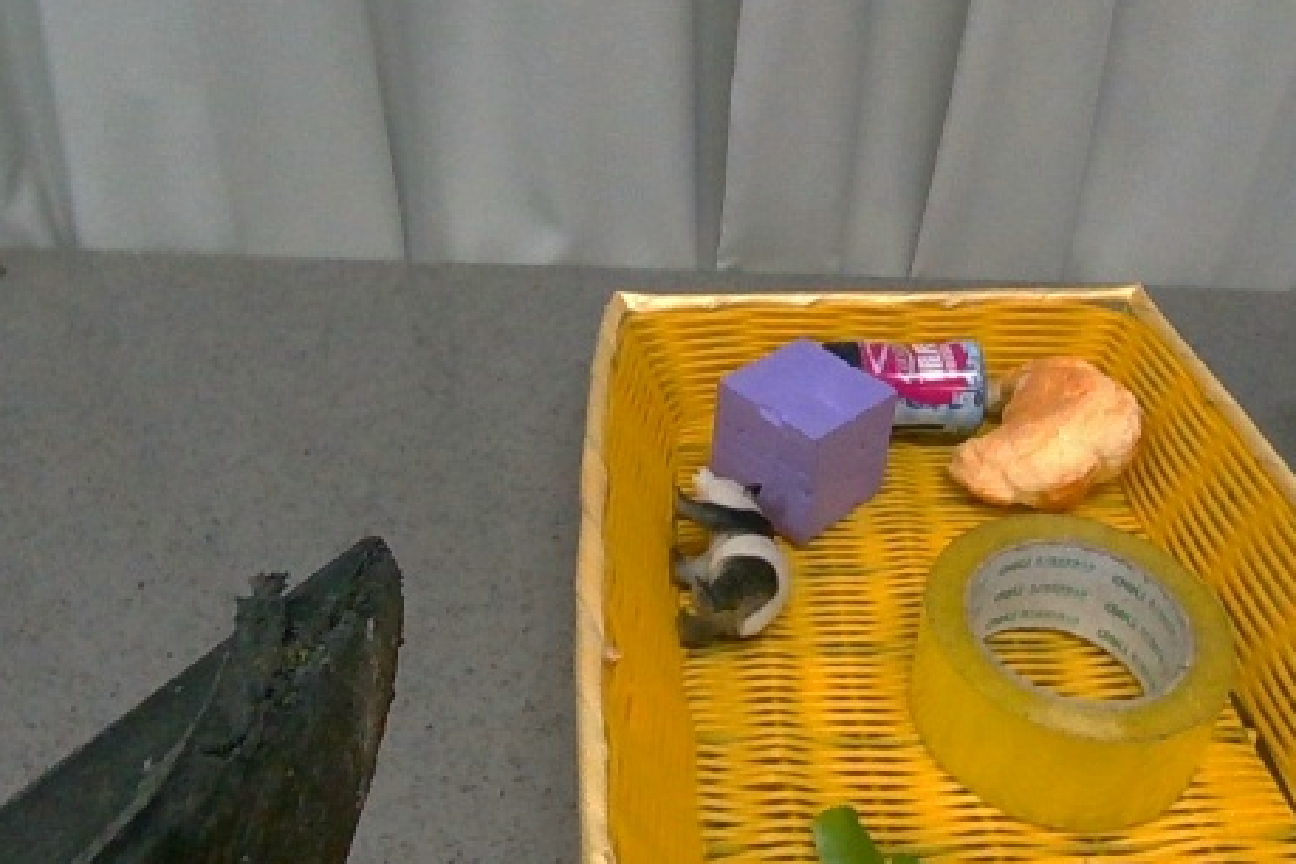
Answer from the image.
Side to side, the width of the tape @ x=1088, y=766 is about 10cm.
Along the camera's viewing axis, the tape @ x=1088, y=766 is 37cm out.
